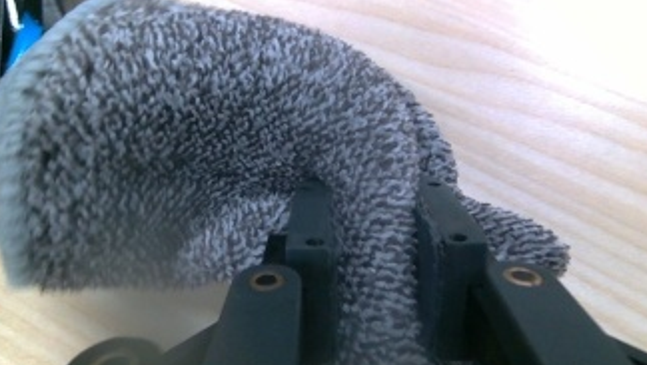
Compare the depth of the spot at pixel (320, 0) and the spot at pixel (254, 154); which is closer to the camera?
It looks like the spot at pixel (254, 154) is nearer.

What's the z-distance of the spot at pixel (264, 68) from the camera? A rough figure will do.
The camera is 80 mm from the spot at pixel (264, 68).

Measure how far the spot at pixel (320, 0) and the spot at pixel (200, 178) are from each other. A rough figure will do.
~107 mm

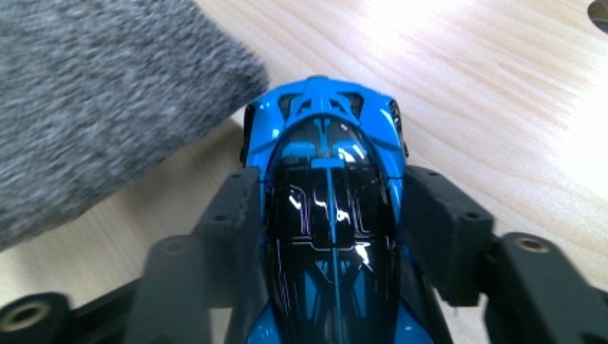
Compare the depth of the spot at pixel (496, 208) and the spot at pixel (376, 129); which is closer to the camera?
It looks like the spot at pixel (376, 129) is nearer.

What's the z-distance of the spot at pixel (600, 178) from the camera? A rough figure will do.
The camera is 139 mm from the spot at pixel (600, 178).

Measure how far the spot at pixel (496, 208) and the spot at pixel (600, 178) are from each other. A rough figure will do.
~51 mm

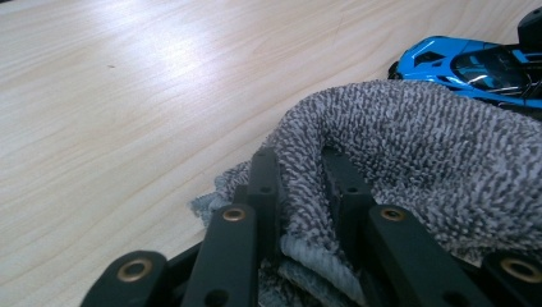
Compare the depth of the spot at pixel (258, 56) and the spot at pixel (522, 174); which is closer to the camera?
It looks like the spot at pixel (522, 174) is nearer.

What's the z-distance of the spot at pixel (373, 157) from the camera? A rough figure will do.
The camera is 97 mm from the spot at pixel (373, 157).

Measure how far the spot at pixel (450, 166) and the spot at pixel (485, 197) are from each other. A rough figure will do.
~14 mm

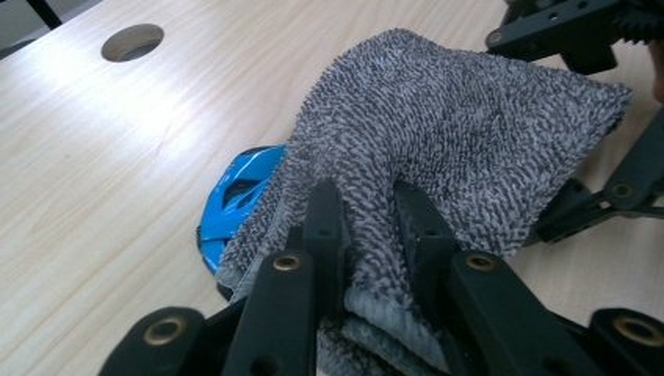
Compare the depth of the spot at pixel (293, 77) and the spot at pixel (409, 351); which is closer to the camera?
It looks like the spot at pixel (409, 351) is nearer.

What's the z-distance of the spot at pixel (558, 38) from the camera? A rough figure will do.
The camera is 147 mm from the spot at pixel (558, 38).

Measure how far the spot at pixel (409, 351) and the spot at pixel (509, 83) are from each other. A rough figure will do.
~97 mm

